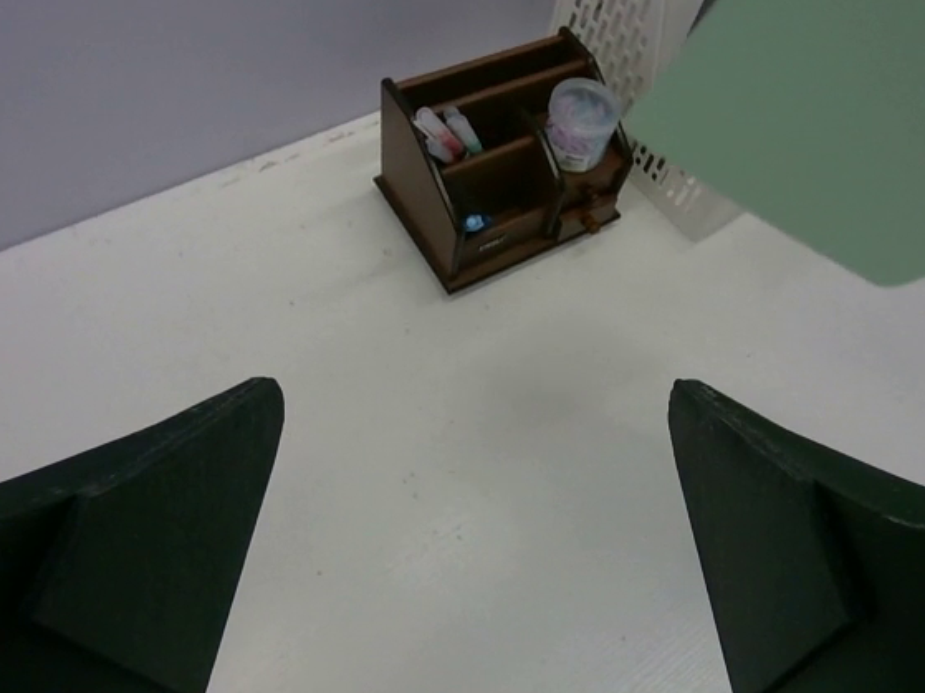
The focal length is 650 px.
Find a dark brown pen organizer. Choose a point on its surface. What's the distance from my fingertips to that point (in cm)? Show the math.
Where the fingertips would meet: pixel (473, 390), depth ≈ 14.9 cm
Dark brown pen organizer: pixel (540, 207), depth ≈ 56.9 cm
Ahead = object depth − fingertip depth = 56.9 − 14.9 = 42.0 cm
Right of the fingertips ≈ 4.2 cm
Down from the fingertips ≈ -11.5 cm
Distance = √(ahead² + right² + down²) = √(42.0² + 4.2² + (-11.5)²) = 43.7 cm
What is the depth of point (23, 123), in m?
0.470
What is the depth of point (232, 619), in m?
0.431
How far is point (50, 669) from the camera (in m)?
0.076
